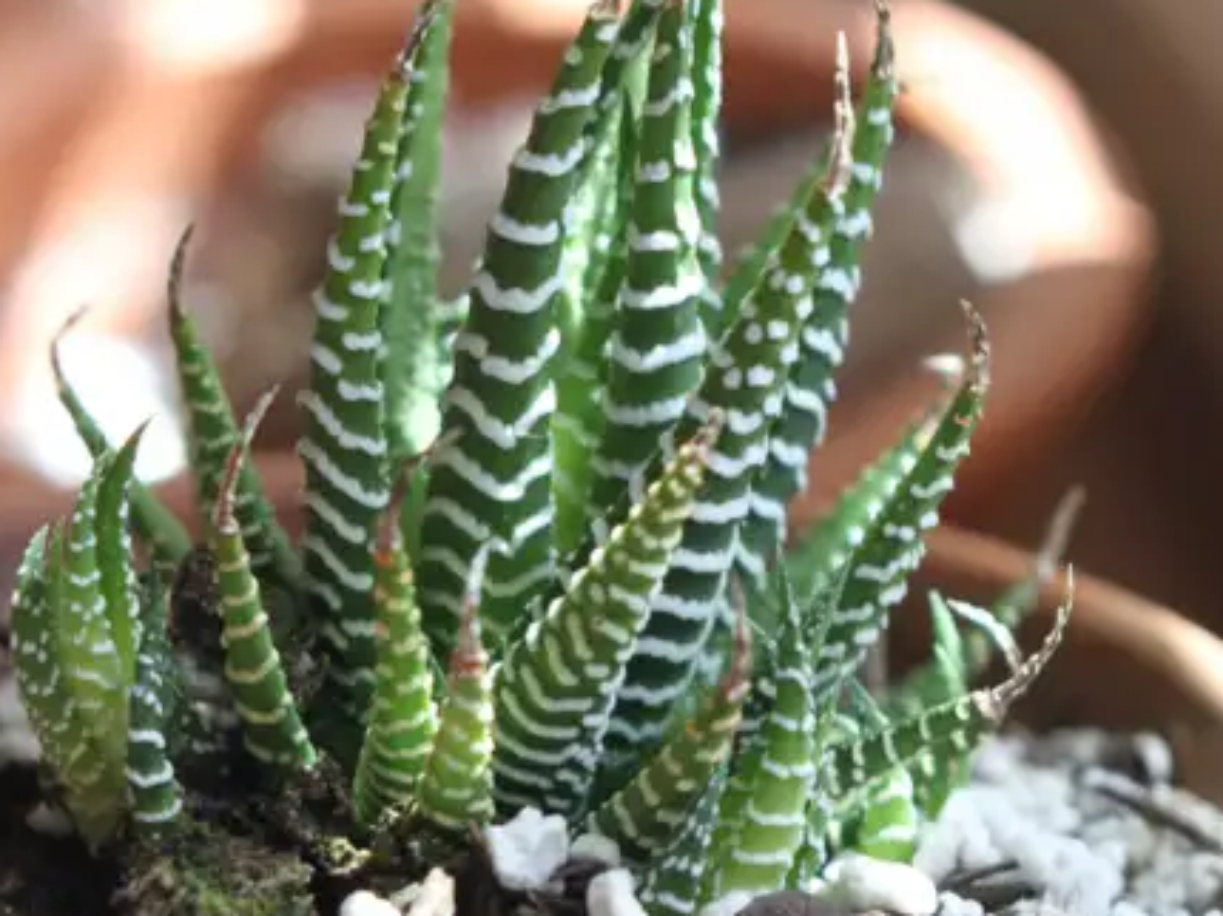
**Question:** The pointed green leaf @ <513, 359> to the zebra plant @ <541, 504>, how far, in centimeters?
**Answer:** 1.4 centimeters.

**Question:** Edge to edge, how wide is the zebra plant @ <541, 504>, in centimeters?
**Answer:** 8.1 centimeters.

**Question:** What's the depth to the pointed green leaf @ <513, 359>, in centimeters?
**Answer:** 32.2 centimeters.

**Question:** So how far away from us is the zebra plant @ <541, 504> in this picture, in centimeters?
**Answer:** 33.1 centimeters.

